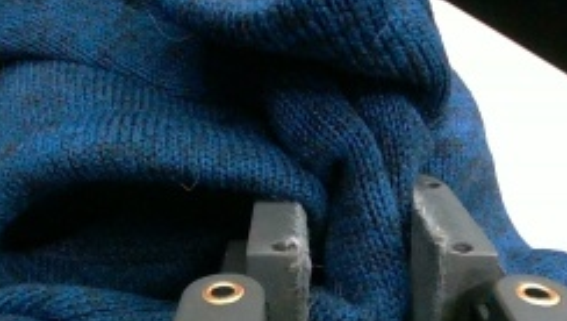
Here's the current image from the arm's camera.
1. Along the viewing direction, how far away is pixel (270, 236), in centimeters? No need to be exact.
about 8 cm
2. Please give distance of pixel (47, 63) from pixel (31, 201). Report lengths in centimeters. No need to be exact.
about 3 cm
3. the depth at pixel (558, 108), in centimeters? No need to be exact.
about 58 cm
